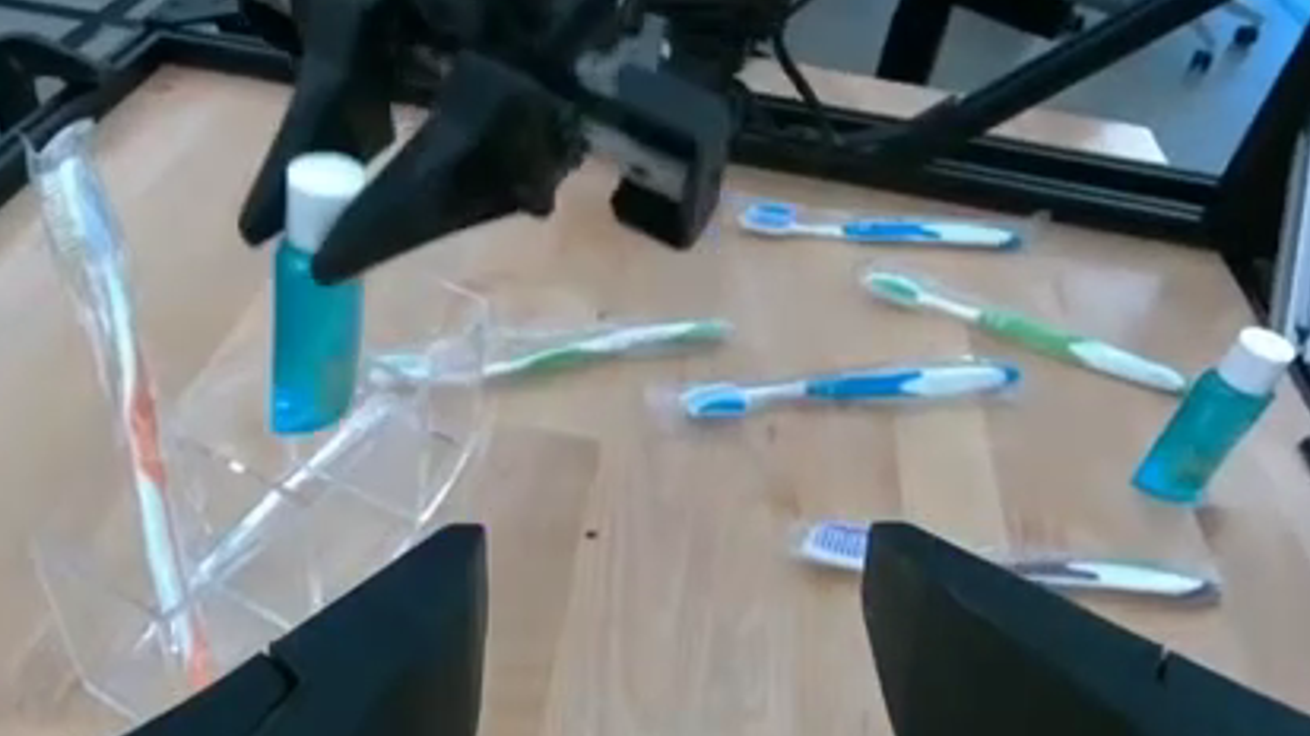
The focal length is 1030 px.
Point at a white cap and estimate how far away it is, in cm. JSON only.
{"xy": [325, 176], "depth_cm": 27.9}
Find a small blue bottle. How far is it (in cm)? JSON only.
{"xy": [1225, 398], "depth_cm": 44.4}
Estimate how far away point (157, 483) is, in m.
0.341
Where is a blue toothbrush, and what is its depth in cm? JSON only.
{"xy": [930, 382], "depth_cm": 51.7}
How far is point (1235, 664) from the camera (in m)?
0.411
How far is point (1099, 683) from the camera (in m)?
0.069
